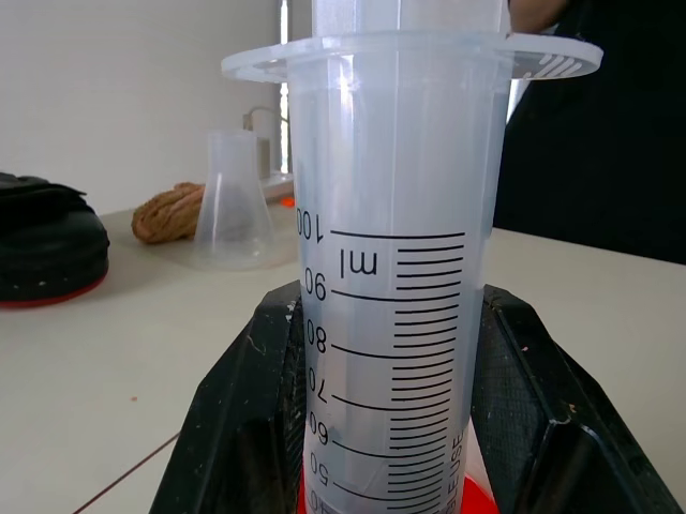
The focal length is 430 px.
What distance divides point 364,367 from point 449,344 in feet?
0.050

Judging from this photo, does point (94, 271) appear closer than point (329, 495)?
No

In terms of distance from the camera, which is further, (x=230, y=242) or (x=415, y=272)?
(x=230, y=242)

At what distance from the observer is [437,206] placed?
0.066 metres

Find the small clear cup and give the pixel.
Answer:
(233, 199)

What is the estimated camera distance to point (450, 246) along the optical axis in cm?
6.8

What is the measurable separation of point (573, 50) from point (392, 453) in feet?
0.246

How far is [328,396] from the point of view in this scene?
78 mm

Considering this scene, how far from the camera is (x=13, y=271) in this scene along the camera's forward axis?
302 millimetres

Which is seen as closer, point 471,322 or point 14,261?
point 471,322

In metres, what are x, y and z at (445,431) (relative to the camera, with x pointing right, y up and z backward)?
(0.019, -0.033, -0.079)

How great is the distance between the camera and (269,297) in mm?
82

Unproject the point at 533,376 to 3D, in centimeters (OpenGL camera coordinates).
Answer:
(2.7, -1.7, -6.1)

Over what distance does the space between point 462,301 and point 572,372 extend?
19 mm

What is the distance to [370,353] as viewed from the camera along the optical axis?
72 millimetres

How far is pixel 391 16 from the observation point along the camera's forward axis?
0.214 ft

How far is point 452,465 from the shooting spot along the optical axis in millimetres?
84
